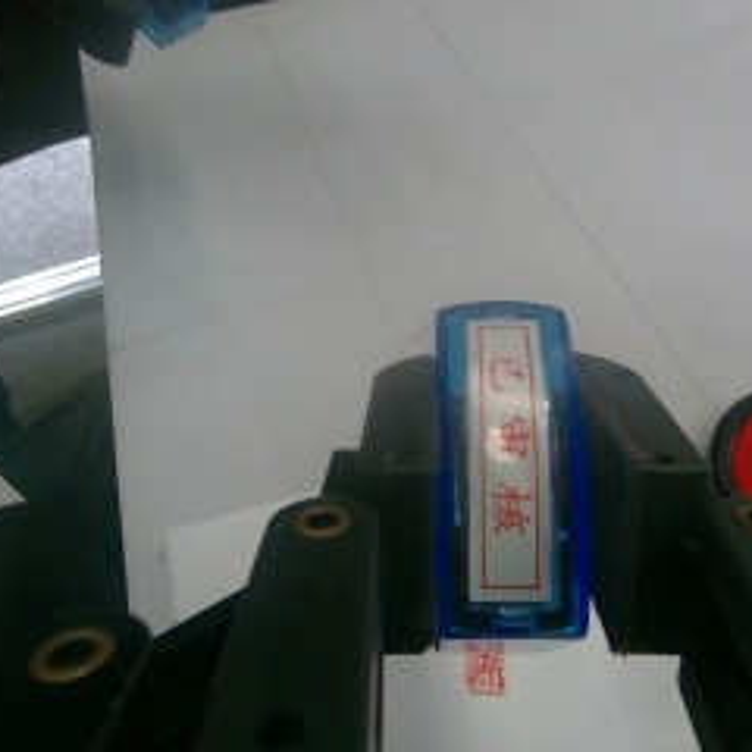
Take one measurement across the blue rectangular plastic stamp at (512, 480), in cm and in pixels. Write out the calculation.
Actual size ≈ 4.7 cm
Endpoints: (510, 302), (514, 637)
Size in the image = √((514 − 510)² + (637 − 302)²) = 335 px
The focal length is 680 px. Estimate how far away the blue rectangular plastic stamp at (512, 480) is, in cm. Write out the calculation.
Distance = focal length × actual size / size in the image = 680 × 4.7 / 335 = 9.5 cm
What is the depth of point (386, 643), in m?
0.08
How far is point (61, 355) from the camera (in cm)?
122.7
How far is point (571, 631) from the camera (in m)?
0.09
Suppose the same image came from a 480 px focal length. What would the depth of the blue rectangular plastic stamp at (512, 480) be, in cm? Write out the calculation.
Distance = focal length × actual size / size in the image = 480 × 4.7 / 335 = 6.7 cm
